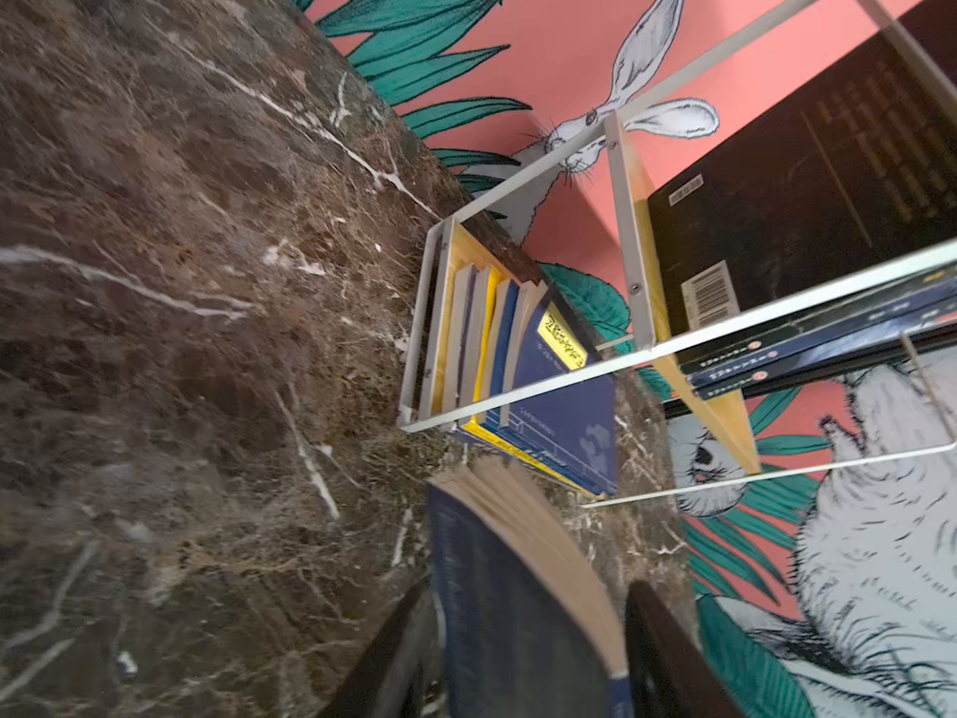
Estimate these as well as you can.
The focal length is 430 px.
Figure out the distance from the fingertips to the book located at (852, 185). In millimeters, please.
251 millimeters, roughly.
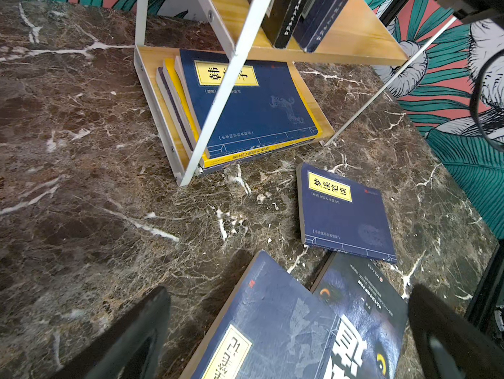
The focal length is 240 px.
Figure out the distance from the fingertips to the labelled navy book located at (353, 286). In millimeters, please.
293 millimeters, roughly.
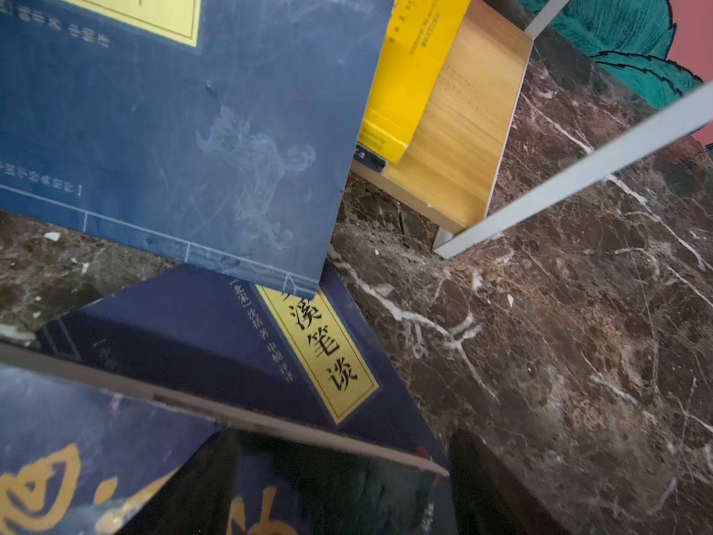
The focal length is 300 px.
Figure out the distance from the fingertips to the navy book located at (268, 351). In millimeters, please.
68 millimeters, roughly.
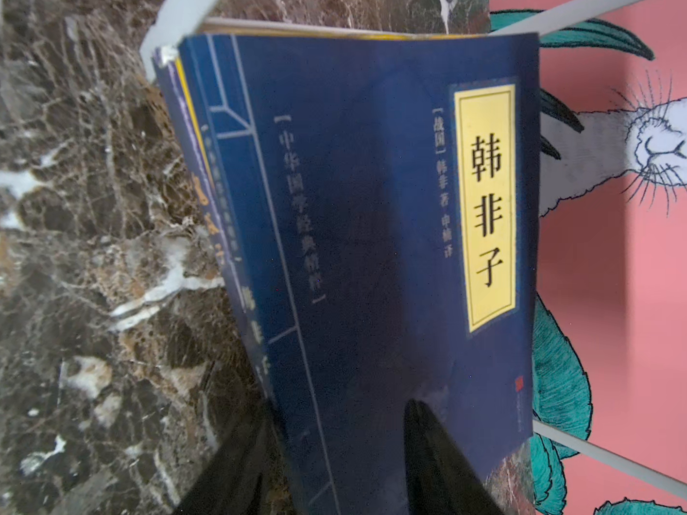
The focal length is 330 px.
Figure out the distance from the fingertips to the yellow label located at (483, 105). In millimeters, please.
114 millimeters, roughly.
